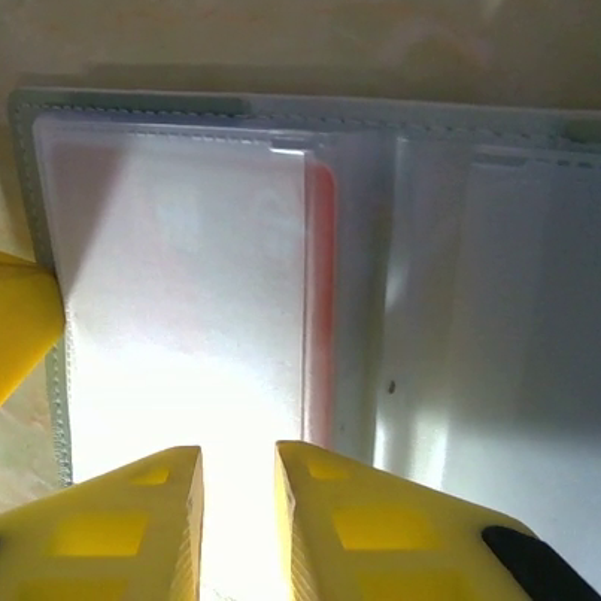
As seen in the photo, from the credit card @ (x=321, y=273) the gripper is off to the left.
Moving the card holder @ (x=194, y=288) over to the credit card @ (x=321, y=273) requires a horizontal shift in the frame to the right.
